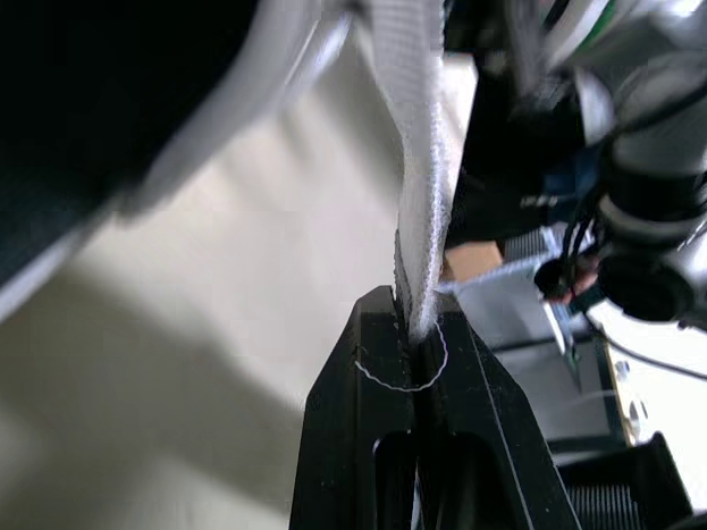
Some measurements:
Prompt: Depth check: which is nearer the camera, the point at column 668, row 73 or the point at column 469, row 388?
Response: point at column 469, row 388

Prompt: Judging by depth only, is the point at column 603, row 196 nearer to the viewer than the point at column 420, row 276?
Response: nope

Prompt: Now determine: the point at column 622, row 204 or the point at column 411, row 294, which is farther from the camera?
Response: point at column 622, row 204

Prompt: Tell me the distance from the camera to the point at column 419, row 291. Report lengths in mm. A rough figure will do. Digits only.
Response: 70

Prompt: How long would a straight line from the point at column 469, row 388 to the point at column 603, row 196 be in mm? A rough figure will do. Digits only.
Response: 262

